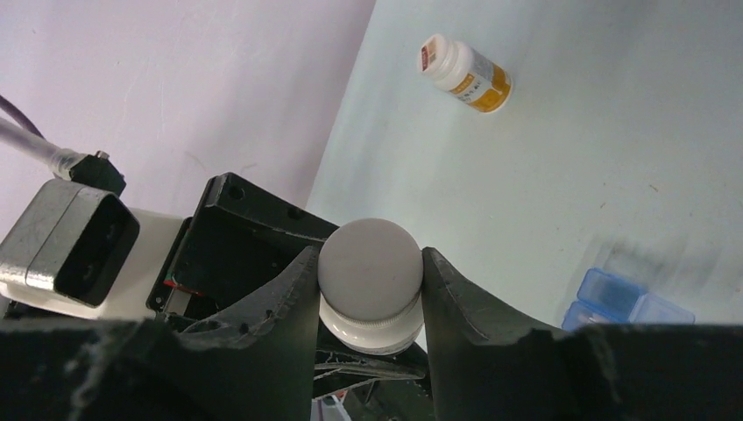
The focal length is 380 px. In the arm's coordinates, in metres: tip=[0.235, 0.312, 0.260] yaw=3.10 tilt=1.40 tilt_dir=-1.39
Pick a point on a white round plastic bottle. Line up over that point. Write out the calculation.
White round plastic bottle: at (465, 74)
Where the gripper would land: (626, 310)
Error right in the picture: about -0.057 m
Error up in the picture: about 0.225 m
Picture right, in the arm's axes = (cos(yaw), sin(yaw)) = (cos(3.10), sin(3.10)) = (-0.999, 0.042)
Picture up, in the arm's axes = (-sin(yaw), cos(yaw)) = (-0.042, -0.999)
Move = error right * picture right + error up * picture up = -0.057 * (-0.999, 0.042) + 0.225 * (-0.042, -0.999) = (0.047, -0.227) m
Target = tip + move = (0.235, 0.312) + (0.047, -0.227) = (0.282, 0.085) m
Distance to move = sqrt(0.047^2 + (-0.227)^2) = 0.232 m
Lined up already (within 0.02 m)? 0.232 >= 0.02, so no
